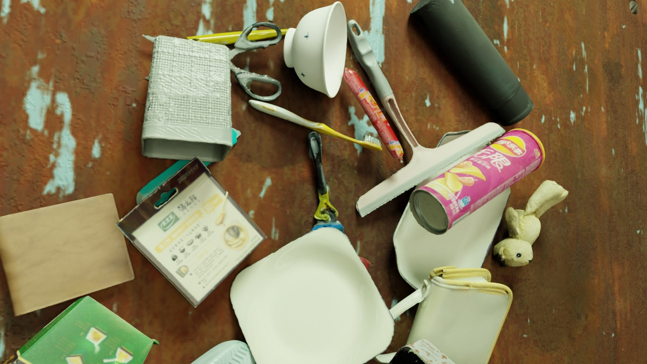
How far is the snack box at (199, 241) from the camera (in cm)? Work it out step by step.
Opposite edges: (154, 190), (231, 272)
True size across the line of sight ≈ 12.8 cm
Size in pixels = √((231 − 154)² + (272 − 190)²) = 112 px
Focal length ≈ 460 px
Distance = focal length × true size / size in pixels = 460 × 12.8 / 112 = 52.6 cm
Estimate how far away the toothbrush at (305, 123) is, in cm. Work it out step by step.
Opposite edges: (249, 103), (381, 145)
True size across the line of sight ≈ 18.3 cm
Size in pixels = √((381 − 249)² + (145 − 103)²) = 139 px
Distance = focal length × true size / size in pixels = 460 × 18.3 / 139 = 60.6 cm
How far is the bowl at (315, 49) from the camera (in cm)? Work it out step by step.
Opposite edges: (337, 1), (330, 97)
True size across the line of sight ≈ 12.5 cm
Size in pixels = √((337 − 330)² + (97 − 1)²) = 96 px
Distance = focal length × true size / size in pixels = 460 × 12.5 / 96 = 59.9 cm
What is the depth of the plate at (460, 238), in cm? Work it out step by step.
Opposite edges: (393, 236), (495, 236)
True size across the line of sight ≈ 15.4 cm
Size in pixels = 495 − 393 = 102 px
Distance = focal length × true size / size in pixels = 460 × 15.4 / 102 = 69.5 cm
